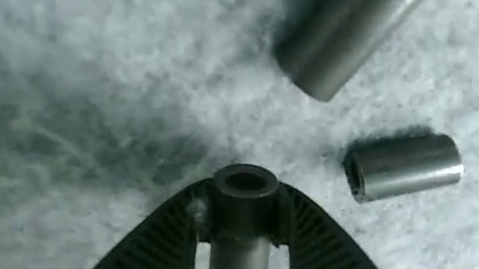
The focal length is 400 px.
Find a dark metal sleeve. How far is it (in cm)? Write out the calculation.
Pixel: (385, 168)
Edges: (347, 176), (459, 154)
Apparent span = √((459 − 347)² + (176 − 154)²) = 114 px
Real span ≈ 3.6 cm
Depth = focal length × real span / apparent span = 400 × 3.6 / 114 = 12.6 cm
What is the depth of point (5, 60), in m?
0.094
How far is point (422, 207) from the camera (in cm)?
16.1
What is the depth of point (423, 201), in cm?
15.9
